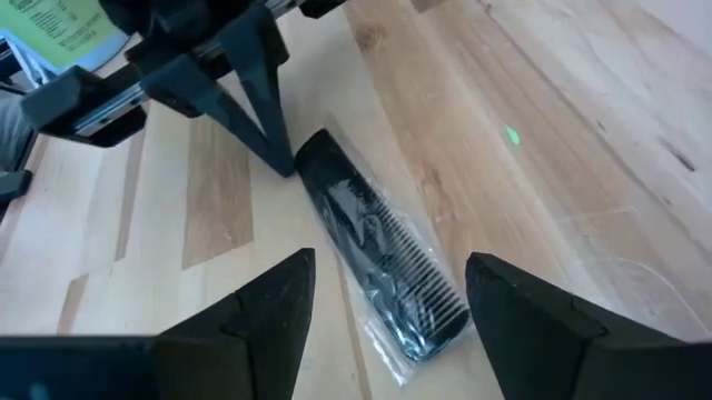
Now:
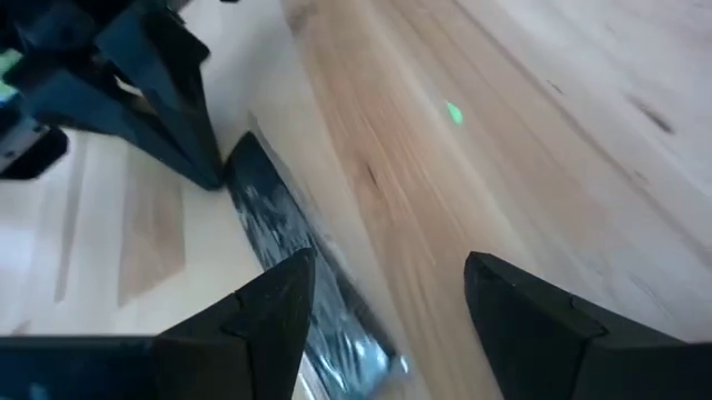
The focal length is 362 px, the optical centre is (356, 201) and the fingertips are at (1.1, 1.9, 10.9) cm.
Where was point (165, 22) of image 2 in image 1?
[271, 28]
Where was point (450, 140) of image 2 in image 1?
[508, 157]
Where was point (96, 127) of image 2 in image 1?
[195, 107]
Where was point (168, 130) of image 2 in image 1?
[256, 118]
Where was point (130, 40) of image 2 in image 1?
[244, 39]
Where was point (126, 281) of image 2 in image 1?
[191, 248]
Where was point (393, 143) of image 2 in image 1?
[457, 154]
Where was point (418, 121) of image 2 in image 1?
[480, 138]
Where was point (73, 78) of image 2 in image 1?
[191, 63]
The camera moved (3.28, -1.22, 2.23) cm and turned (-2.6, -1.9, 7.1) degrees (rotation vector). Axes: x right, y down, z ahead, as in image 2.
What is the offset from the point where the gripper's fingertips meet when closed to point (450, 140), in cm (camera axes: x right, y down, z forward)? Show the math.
Match in image 1: (508, 157)
Lens distortion: small
With the camera's turn undone = (508, 157) rotated by (2.6, 1.9, -7.1) degrees = (516, 120)
Disparity in x = 516 - 450 = 66 px
Pixels from centre = 516 - 356 = 160 px
Depth = (focal length * move right - pixels from centre * move ahead) / disparity = (362 * 3.28 - 160 * 2.23) / 66 = (1187.36 - 356.8) / 66 = 830.56 / 66 = 12.6 cm
Right of the camera = (x - centre x) * depth / focal length = (450 - 356) * 12.6 / 362 = 3.3 cm
Down from the camera = (y - centre y) * depth / focal length = (140 - 201) * 12.6 / 362 = -2.1 cm
Offset = (right, down, depth) - fingertips = (3.3, -2.1, 12.6) - (1.1, 1.9, 10.9) = (2.2, -4.0, 1.7) cm
Between the fingers? no
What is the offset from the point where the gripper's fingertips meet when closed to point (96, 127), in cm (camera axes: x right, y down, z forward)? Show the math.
Match in image 1: (195, 107)
Lens distortion: small
With the camera's turn undone = (195, 107) rotated by (2.6, 1.9, -7.1) degrees = (196, 111)
Disparity in x = 196 - 96 = 100 px
Pixels from centre = 196 - 356 = -160 px
Depth = (focal length * move right - pixels from centre * move ahead) / disparity = (362 * 3.28 - (-160) * 2.23) / 100 = (1187.36 - (-356.8)) / 100 = 1544.16 / 100 = 15.4 cm
Right of the camera ~ -11.2 cm
Down from the camera ~ -3.2 cm
Offset = (right, down, depth) - fingertips = (-11.2, -3.2, 15.4) - (1.1, 1.9, 10.9) = (-12.3, -5.1, 4.5) cm
Between the fingers? no
